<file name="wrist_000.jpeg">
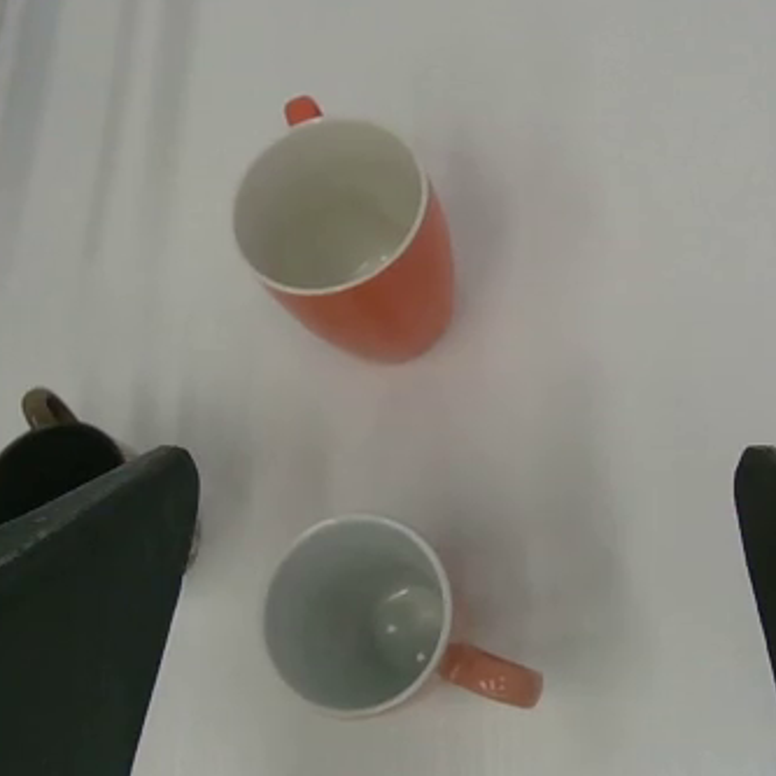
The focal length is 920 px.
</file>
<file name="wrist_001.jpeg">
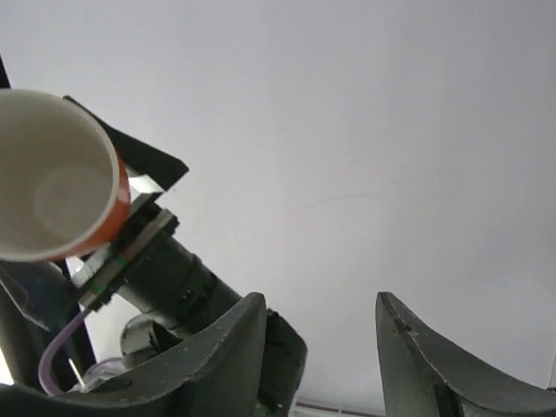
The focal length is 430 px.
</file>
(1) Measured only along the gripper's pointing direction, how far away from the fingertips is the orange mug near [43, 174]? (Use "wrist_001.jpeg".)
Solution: 120 millimeters in the pointing direction.
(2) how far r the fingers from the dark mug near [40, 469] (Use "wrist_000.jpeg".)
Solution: Around 289 millimeters to the dark mug near [40, 469].
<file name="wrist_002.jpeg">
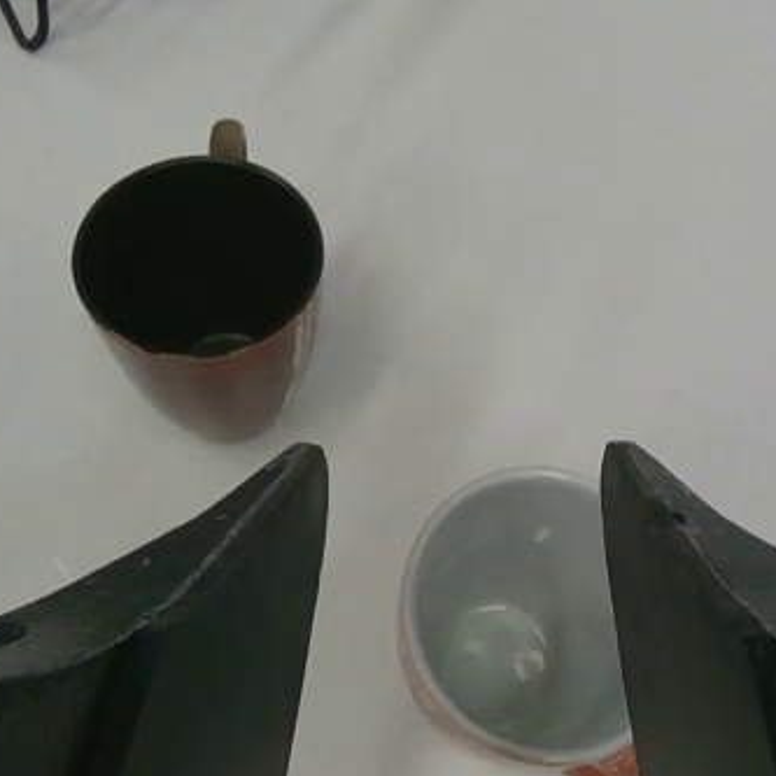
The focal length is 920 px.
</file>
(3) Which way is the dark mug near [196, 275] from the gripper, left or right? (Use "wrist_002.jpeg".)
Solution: Left, as far as I can tell.
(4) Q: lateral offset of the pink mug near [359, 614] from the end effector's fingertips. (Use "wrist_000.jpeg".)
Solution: 48 millimeters to the left, approximately.
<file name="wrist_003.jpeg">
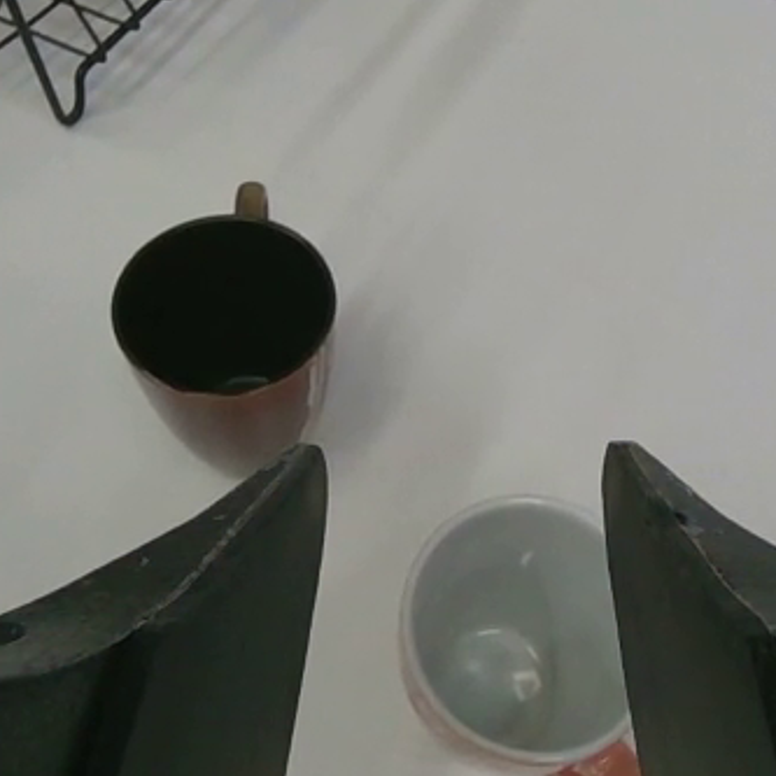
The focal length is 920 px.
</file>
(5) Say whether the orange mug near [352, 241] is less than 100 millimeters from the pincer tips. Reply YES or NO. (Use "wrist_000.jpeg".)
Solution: NO.
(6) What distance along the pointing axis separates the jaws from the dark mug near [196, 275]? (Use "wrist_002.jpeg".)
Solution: 125 millimeters along the approach axis.
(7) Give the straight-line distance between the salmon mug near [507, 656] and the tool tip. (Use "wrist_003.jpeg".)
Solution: The salmon mug near [507, 656] is 185 millimeters away.
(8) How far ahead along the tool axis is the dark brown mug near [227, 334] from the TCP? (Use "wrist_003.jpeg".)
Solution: The dark brown mug near [227, 334]: 130 millimeters.
